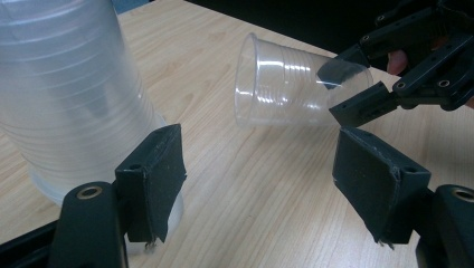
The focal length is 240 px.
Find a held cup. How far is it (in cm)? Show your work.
Location: (291, 84)
Endpoints: (290, 124), (311, 53)
Size in the image = sqrt((311 - 290)**2 + (124 - 53)**2) = 74 px
Real size ~ 5.7 cm
Depth = focal length * real size / size in the image = 240 * 5.7 / 74 = 18.5 cm
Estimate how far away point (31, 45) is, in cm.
7.1
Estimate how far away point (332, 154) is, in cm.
25.8
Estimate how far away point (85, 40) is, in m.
0.080
